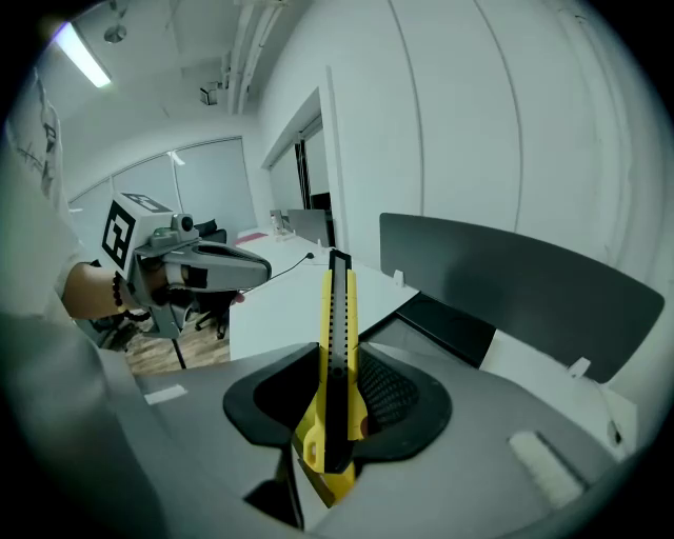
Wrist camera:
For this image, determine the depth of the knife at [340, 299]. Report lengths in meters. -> 0.127
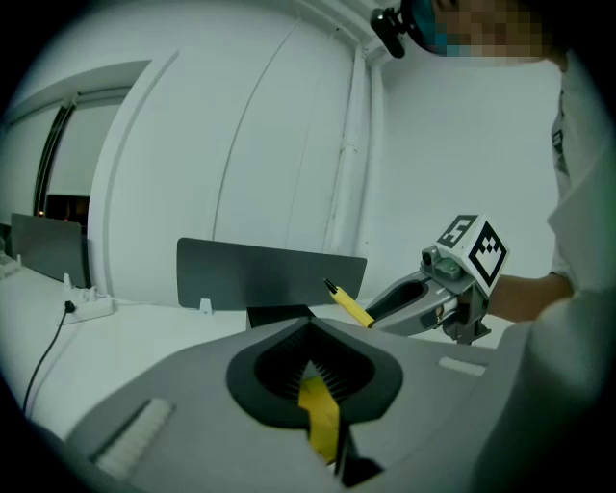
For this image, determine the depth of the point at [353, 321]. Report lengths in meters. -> 0.568
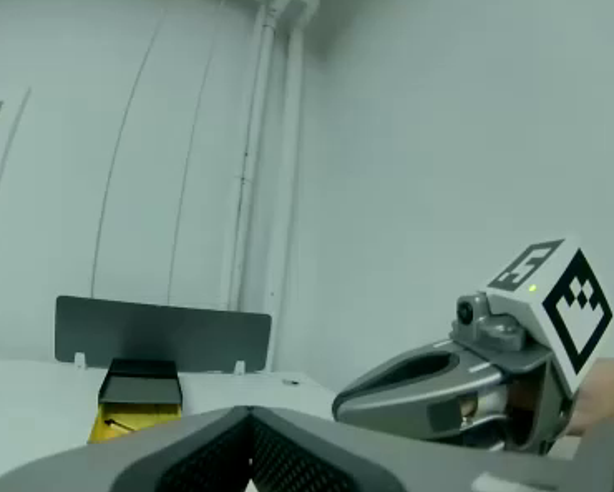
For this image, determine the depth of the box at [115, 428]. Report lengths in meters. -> 0.343
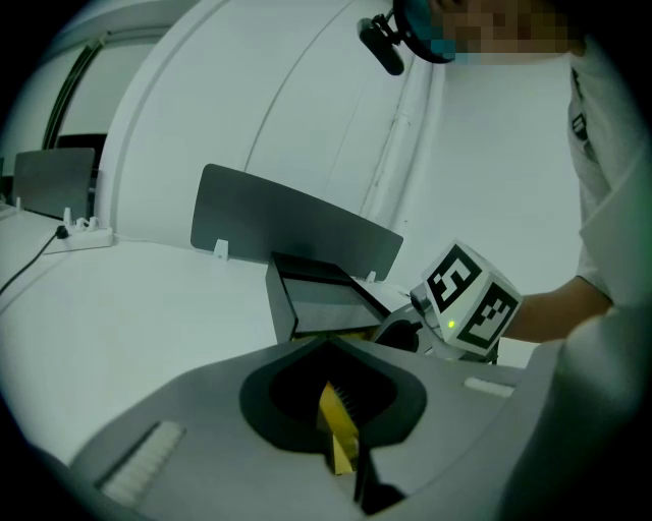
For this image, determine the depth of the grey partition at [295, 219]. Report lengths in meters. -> 0.454
